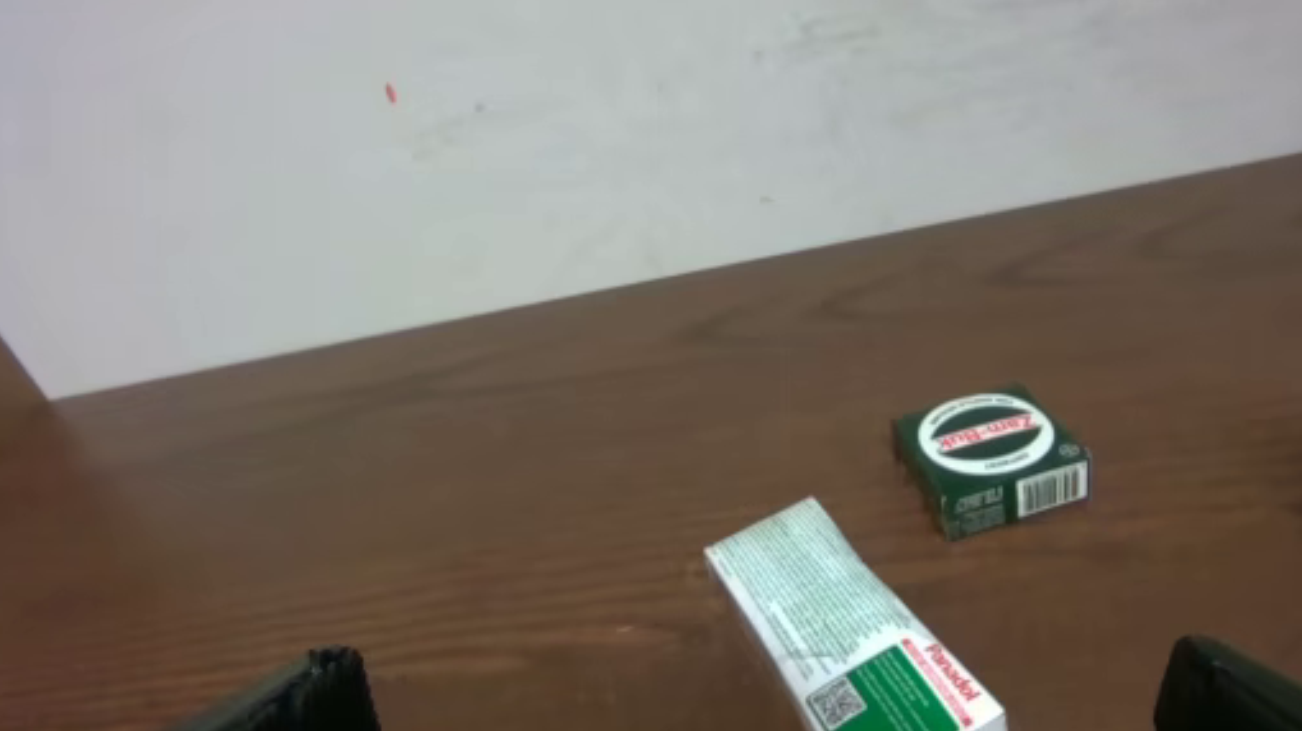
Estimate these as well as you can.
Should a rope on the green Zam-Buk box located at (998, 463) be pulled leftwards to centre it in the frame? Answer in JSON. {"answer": "yes"}
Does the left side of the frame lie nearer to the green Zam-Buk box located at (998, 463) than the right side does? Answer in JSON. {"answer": "no"}
